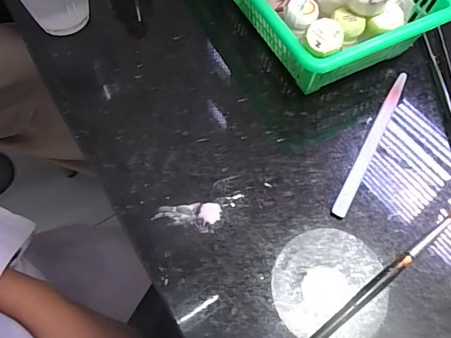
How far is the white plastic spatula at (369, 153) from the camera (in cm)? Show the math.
Opposite edges: (406, 73), (336, 217)
Actual span ~ 11.7 cm
Span in the image = sqrt((406 - 336)**2 + (217 - 73)**2) = 160 px
Focal length ~ 400 px
Distance from the camera = focal length * actual span / span in the image = 400 * 11.7 / 160 = 29.2 cm
